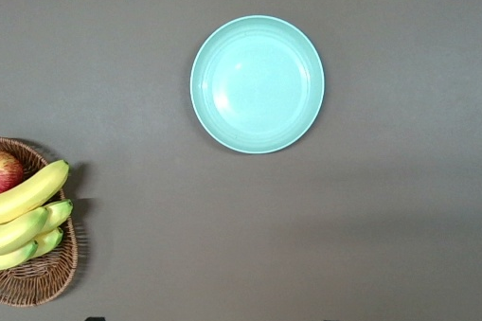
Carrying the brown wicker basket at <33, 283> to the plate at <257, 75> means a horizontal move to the right in the frame.
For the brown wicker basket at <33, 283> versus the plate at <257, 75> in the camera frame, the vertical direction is down.
